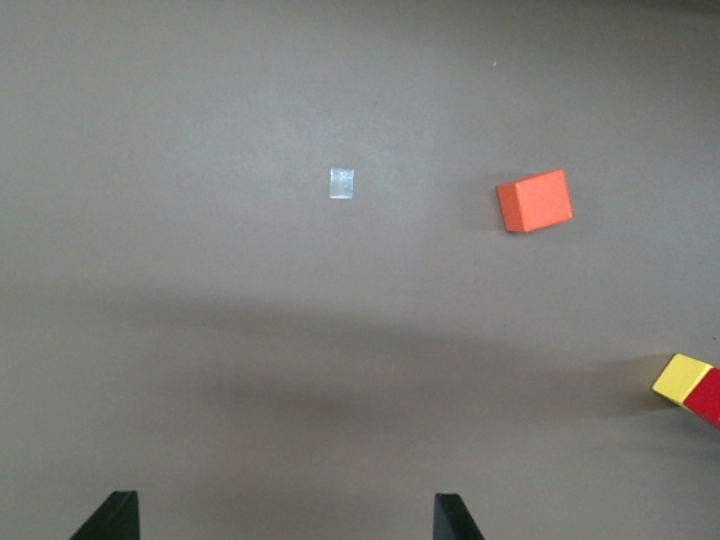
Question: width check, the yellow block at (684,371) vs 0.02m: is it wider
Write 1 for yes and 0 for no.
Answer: 1

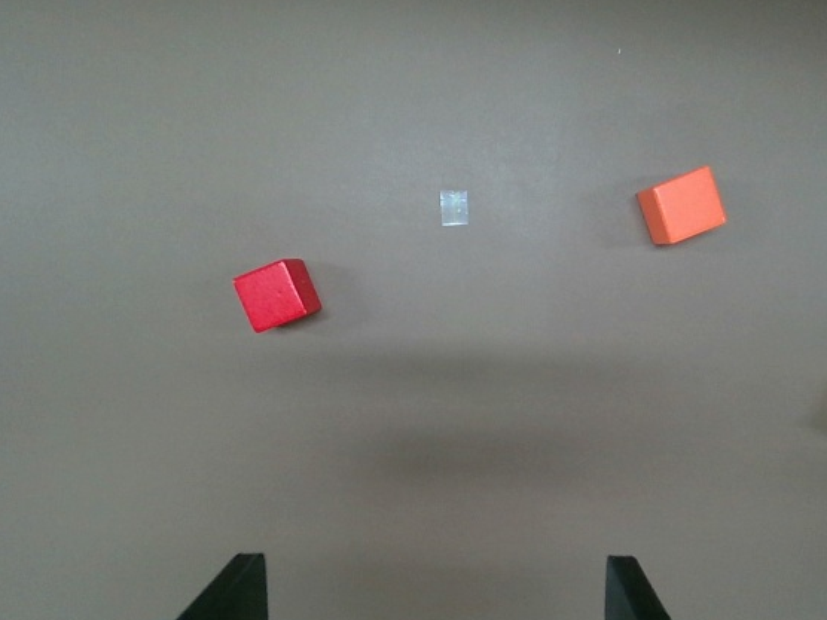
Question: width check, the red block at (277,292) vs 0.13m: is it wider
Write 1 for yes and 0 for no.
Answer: 0

